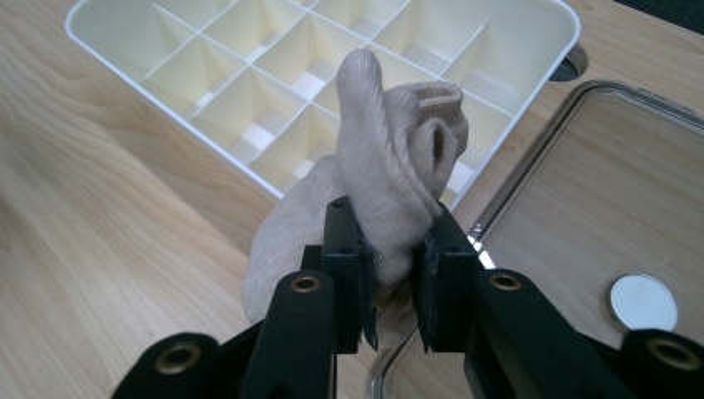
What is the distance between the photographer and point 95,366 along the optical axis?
0.231m

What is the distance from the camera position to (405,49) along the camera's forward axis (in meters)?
0.308

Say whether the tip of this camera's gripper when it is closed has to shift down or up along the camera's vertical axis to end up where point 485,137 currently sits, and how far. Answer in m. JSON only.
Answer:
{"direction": "up", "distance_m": 0.050}

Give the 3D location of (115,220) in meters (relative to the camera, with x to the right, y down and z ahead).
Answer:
(-0.179, 0.016, 0.271)

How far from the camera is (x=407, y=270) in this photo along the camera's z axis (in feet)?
0.281

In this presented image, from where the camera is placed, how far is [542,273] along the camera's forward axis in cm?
22.9

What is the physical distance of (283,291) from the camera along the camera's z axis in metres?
0.066

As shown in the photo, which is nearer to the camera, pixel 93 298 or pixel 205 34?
pixel 93 298

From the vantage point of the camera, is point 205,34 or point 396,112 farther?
point 205,34

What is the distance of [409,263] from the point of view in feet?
0.278

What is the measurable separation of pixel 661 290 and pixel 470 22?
0.717 feet

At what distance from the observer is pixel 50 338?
240mm

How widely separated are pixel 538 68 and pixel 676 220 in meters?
0.134

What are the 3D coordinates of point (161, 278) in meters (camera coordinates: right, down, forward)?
(-0.132, 0.055, 0.250)

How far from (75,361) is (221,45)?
23.8 cm

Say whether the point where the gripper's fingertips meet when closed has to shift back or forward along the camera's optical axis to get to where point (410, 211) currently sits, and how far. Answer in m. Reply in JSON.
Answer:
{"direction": "back", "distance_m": 0.031}

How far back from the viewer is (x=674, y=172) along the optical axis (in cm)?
24.8

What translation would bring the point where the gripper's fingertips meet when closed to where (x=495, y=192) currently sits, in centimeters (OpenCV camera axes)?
(9.2, -1.2, 14.1)

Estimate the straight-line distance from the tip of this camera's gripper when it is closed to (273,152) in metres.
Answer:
0.143

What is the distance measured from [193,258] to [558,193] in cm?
25.9

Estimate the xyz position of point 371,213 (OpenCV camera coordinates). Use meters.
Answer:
(0.005, 0.003, 0.084)

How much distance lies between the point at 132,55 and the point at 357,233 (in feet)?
0.956

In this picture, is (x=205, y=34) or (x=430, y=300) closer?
(x=430, y=300)

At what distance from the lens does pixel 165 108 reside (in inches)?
8.21

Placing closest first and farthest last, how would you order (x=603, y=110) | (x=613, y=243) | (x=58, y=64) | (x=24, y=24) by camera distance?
(x=613, y=243), (x=603, y=110), (x=58, y=64), (x=24, y=24)

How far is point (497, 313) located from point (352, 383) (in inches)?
7.12

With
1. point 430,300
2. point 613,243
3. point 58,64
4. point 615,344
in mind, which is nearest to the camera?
point 430,300
